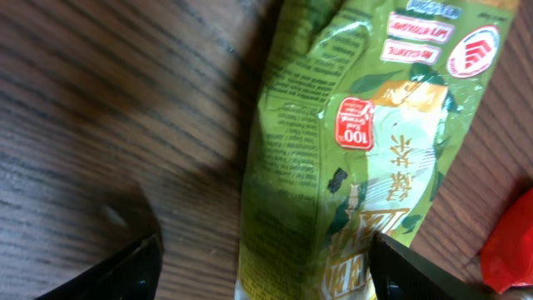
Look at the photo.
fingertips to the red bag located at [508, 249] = 0.219 metres
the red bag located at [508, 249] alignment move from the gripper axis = right by 0.185 metres, then down by 0.083 metres
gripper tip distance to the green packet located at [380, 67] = 0.068 metres
